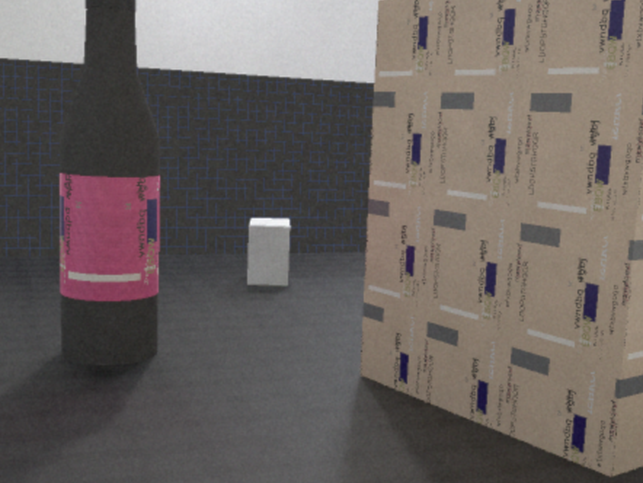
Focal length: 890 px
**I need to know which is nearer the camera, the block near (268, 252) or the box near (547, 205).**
box

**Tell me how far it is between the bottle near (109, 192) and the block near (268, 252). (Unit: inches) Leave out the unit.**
11.7

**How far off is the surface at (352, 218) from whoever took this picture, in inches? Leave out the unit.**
47.8

